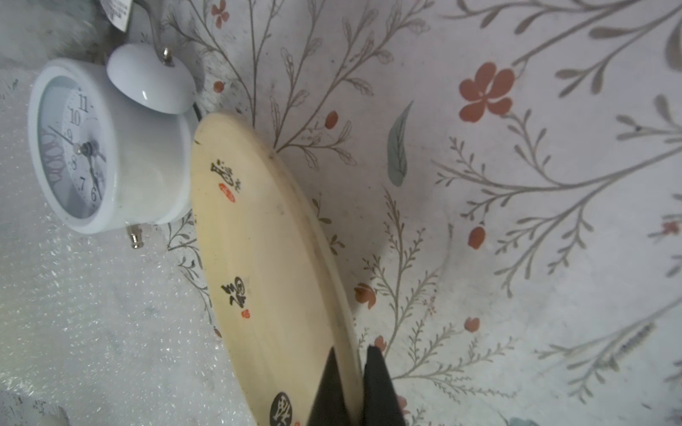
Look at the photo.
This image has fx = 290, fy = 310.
How far is the spot at pixel [66, 9] from where the picture was taken in millimeters? Digits only.
Answer: 136
What's the camera depth reading for the spot at pixel [108, 175] in millimeters? Digits only.
Answer: 137
Quick one: the spot at pixel [350, 110] nearer the lens than the spot at pixel [161, 124]? Yes or no?
Answer: Yes.
Which one is more distant from the lens: the spot at pixel [226, 420] or the spot at pixel [184, 71]?
Answer: spot at pixel [226, 420]
From where this photo was taken, how far away is the spot at pixel [348, 156] in millimeters? Digits only.
Answer: 130
Taking depth into account, what's the distance between the spot at pixel [108, 175] and the spot at pixel [350, 110] in millimeters? Digits only.
Answer: 115
The spot at pixel [66, 9] to the spot at pixel [184, 71], how far in millimeters? Digits only.
Answer: 52
